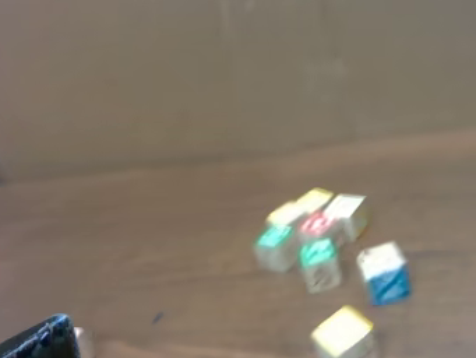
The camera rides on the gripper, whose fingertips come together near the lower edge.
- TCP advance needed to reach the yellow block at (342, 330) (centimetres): 15.5
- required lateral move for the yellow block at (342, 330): right
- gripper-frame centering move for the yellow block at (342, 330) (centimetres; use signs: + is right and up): (3.1, -14.5)
